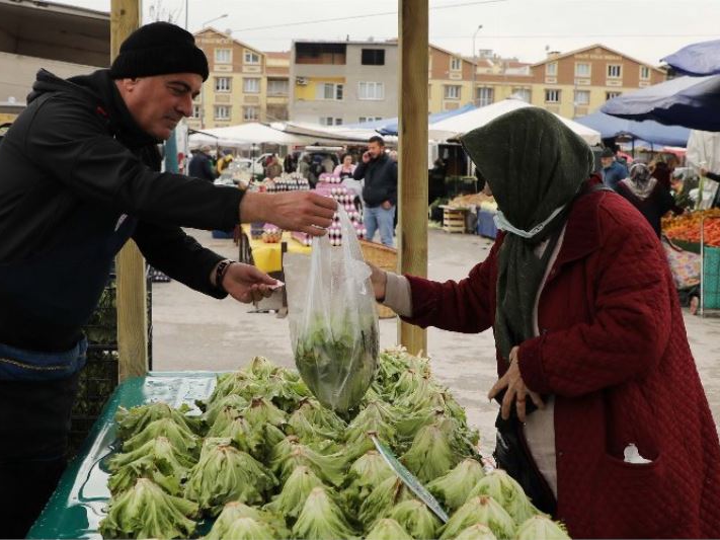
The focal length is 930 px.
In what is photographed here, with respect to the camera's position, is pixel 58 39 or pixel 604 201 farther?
pixel 58 39

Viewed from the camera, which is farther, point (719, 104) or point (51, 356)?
point (719, 104)

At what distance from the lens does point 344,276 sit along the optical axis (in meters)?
2.80

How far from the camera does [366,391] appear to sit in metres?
2.91

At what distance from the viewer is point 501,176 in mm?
2525

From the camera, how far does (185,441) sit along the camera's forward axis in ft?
9.35

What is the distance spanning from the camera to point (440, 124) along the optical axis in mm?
20401

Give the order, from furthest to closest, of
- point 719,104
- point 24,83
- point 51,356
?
point 719,104, point 24,83, point 51,356

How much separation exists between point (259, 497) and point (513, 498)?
2.23 ft

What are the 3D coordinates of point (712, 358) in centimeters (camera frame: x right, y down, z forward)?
(372, 93, 987)

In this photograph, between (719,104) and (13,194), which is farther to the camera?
(719,104)

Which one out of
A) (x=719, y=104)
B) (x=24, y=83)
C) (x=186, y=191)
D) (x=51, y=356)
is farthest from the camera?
(x=719, y=104)

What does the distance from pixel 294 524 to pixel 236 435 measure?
0.49 m

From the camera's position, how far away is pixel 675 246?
1286 cm

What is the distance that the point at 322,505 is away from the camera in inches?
87.5

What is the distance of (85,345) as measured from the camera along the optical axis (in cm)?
328

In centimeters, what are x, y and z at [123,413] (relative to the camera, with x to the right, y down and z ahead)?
(-83, 50, 324)

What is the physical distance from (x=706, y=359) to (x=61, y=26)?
7.79 metres

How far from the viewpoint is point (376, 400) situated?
118 inches

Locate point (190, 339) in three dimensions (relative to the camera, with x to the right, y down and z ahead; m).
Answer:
(-1.87, 0.77, 10.24)

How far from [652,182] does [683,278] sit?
1461mm

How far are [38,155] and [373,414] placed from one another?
1.25 m

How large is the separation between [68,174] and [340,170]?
58.7 ft
